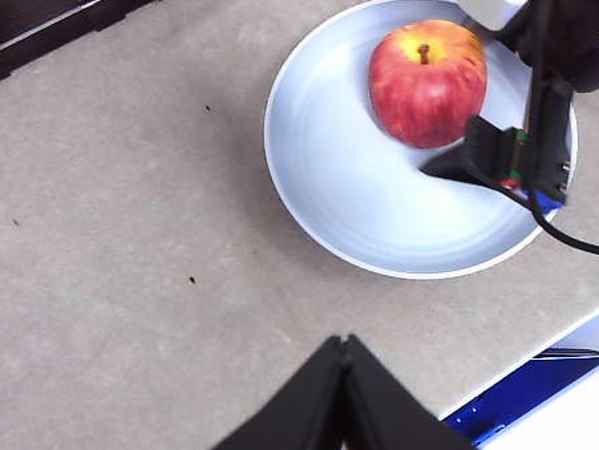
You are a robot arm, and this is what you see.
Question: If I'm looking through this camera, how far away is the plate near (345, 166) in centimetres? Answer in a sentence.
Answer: Measured from the camera, the plate near (345, 166) is 39.7 cm away.

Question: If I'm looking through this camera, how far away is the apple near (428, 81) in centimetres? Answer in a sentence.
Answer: Measured from the camera, the apple near (428, 81) is 36.9 cm away.

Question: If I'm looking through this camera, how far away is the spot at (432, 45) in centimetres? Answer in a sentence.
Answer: Measured from the camera, the spot at (432, 45) is 38.3 cm away.

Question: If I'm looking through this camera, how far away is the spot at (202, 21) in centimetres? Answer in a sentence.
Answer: Measured from the camera, the spot at (202, 21) is 44.5 cm away.

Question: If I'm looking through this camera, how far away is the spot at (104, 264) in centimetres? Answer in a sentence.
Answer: Measured from the camera, the spot at (104, 264) is 39.5 cm away.

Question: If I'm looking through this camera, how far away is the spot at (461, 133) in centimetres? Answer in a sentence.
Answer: Measured from the camera, the spot at (461, 133) is 38.1 cm away.

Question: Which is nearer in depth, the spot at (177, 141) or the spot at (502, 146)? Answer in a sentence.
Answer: Looking at the spot at (177, 141) and the spot at (502, 146), what sits nearer the lens is the spot at (502, 146).

